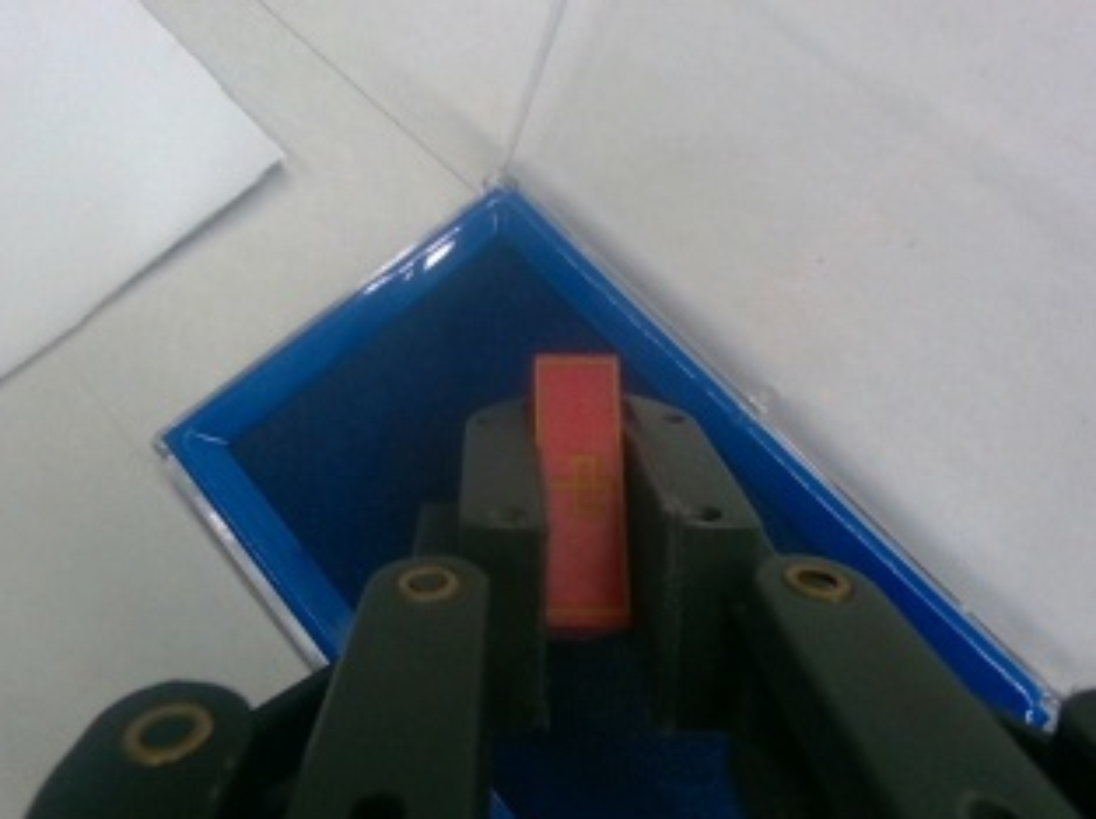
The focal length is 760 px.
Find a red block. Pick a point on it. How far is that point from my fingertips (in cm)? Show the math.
Where the fingertips would meet: at (566, 463), depth ≈ 11.2 cm
Red block: at (576, 379), depth ≈ 9.9 cm
Forward = object depth - fingertip depth = 9.9 - 11.2 = -1.3 cm
Right of the fingertips ≈ 0.0 cm
Down from the fingertips ≈ -1.2 cm
Distance = √(forward² + right² + down²) = √((-1.3)² + 0.0² + (-1.2)²) = 1.8 cm
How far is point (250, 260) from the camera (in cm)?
16.8
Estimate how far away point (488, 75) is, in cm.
18.5
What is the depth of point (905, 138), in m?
0.176
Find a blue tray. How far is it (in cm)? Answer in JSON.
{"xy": [313, 453], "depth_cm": 13.6}
